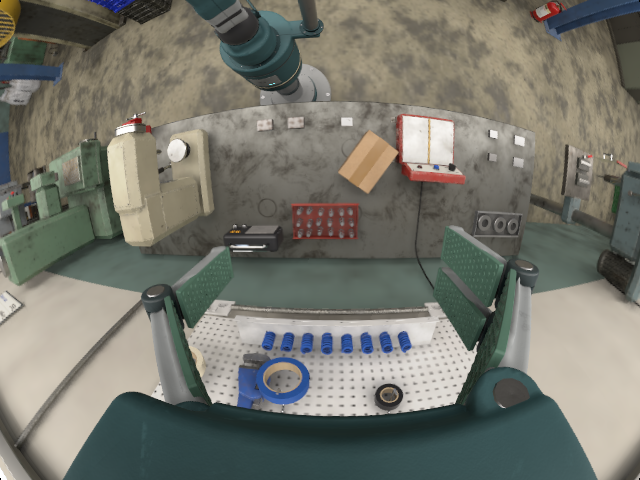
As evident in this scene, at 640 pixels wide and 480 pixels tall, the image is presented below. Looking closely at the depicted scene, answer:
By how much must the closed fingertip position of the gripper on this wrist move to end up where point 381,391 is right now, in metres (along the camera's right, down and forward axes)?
(0.122, 0.311, 0.264)

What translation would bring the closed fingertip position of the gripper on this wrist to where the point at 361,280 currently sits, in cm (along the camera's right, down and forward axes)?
(16.5, 15.5, 83.1)

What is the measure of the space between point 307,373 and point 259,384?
0.104 m

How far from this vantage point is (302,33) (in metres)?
0.654

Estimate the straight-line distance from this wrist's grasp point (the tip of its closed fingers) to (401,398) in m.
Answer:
0.432

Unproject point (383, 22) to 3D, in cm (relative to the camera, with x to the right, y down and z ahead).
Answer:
(52.6, -180.2, 136.5)

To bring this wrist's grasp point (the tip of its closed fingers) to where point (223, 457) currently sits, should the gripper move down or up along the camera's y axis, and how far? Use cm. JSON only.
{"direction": "down", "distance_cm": 1.9}

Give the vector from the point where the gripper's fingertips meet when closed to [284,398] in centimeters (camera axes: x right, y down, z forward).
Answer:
(-8.1, 29.0, 21.9)

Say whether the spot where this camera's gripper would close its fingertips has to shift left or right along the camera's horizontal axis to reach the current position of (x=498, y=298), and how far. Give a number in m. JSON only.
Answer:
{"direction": "right", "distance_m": 0.085}

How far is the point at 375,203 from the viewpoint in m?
1.084

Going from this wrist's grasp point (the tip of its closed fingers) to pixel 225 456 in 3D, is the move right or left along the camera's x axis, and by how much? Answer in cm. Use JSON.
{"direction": "left", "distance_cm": 2.8}

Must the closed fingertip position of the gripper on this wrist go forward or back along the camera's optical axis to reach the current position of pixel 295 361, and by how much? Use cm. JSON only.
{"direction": "forward", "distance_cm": 30.9}

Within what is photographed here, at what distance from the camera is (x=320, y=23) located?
63.0 centimetres

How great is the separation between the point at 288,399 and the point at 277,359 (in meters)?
0.107

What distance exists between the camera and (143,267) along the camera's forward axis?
1108 millimetres

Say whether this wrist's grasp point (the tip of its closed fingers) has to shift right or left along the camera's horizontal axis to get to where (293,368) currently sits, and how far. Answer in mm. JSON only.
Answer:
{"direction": "left", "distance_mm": 70}

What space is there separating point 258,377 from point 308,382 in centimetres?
10.6

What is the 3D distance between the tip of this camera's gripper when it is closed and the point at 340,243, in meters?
0.992

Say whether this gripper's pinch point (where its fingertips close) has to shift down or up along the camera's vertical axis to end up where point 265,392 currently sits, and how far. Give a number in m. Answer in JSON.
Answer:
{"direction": "down", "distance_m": 0.286}

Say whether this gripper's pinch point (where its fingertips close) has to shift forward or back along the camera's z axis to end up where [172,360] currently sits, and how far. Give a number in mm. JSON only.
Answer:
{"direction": "back", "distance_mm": 101}
